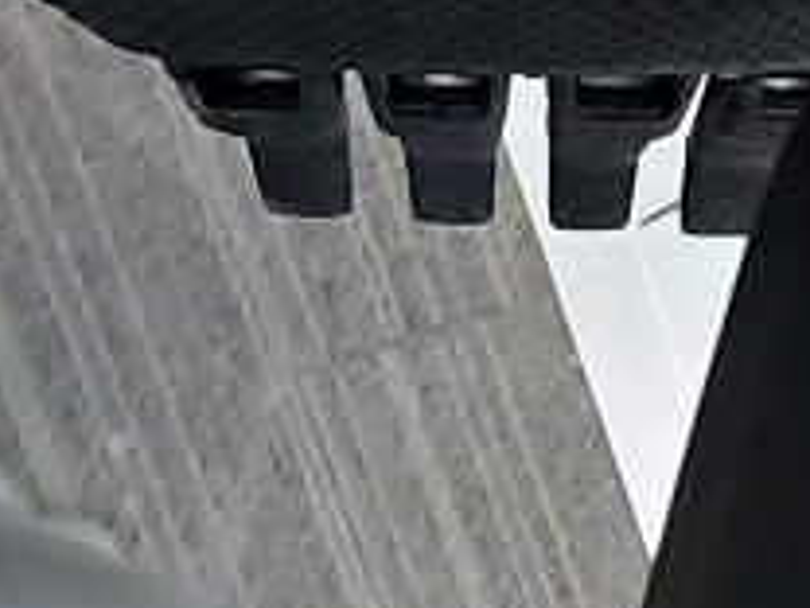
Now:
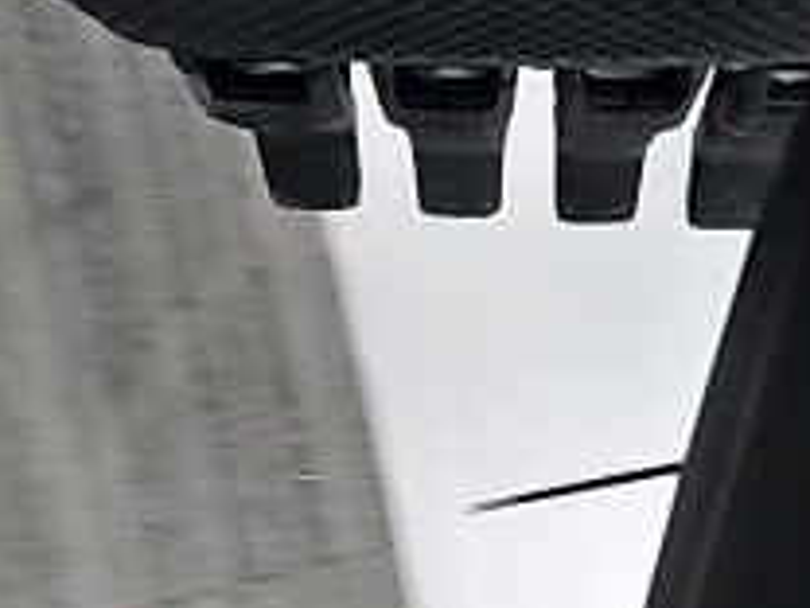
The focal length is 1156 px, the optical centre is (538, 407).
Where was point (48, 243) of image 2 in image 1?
hidden
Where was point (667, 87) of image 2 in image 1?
on the gripper
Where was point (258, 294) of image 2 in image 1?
hidden
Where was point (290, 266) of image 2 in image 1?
hidden
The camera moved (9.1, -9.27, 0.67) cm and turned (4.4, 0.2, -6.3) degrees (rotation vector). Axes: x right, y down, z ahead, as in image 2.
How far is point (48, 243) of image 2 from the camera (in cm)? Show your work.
Match in image 1: hidden, so can't triangulate
Estimated depth ≈ 59.5 cm
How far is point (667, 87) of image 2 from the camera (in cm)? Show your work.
Match in image 1: it moves with the camera, so can't triangulate
Estimated depth ≈ 11.4 cm
